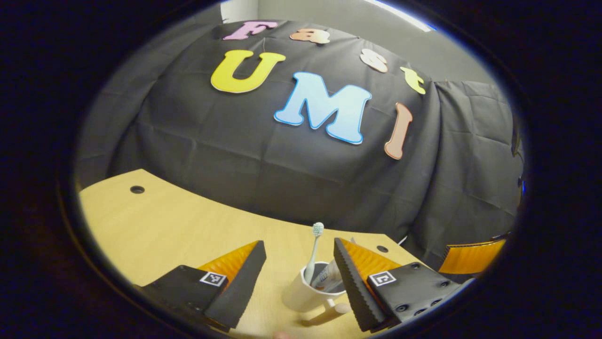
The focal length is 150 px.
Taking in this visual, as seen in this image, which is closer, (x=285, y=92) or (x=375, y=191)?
(x=285, y=92)

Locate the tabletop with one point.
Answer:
[164, 230]

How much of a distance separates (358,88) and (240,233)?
33.65 inches

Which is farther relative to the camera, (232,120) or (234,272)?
(232,120)

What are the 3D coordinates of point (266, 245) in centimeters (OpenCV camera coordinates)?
(-9.3, 22.4, 35.7)

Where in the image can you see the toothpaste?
[329, 278]

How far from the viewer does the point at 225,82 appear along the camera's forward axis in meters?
0.542

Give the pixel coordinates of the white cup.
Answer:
(305, 294)

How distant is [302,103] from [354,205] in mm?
596

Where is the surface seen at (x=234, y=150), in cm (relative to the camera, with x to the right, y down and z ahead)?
(-28.0, -10.5, 58.9)

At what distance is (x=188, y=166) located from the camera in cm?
54.9

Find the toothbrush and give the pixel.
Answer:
(314, 252)

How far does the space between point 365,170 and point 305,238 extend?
43.8cm

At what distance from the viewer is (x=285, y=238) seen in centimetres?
42.8

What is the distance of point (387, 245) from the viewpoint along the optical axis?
20.31 inches

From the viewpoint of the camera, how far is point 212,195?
58.9 cm

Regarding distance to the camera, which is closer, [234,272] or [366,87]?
[234,272]

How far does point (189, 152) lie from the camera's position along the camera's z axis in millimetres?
544

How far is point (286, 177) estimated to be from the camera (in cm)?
63.3

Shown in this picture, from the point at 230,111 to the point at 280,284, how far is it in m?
0.717

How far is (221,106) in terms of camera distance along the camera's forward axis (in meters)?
0.554
